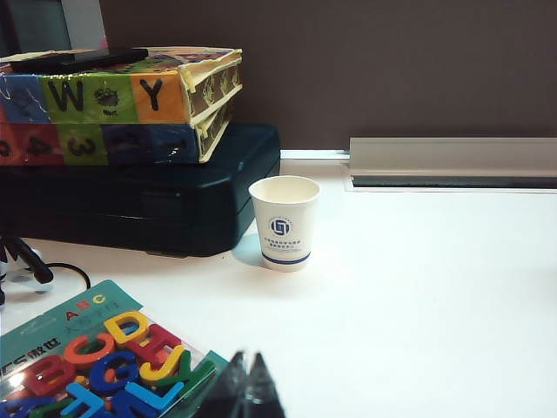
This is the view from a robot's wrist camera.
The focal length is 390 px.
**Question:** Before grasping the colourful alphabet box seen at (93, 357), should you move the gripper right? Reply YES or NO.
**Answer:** NO.

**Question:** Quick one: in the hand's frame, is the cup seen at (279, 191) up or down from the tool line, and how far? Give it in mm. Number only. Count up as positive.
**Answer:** -113

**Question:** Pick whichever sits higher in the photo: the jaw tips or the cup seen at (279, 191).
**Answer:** The cup seen at (279, 191).

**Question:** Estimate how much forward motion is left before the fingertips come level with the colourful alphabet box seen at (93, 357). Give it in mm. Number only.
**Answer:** 116

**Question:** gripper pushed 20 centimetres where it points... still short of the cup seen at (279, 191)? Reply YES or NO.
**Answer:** YES.

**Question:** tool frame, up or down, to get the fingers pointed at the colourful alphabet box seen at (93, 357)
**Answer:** down

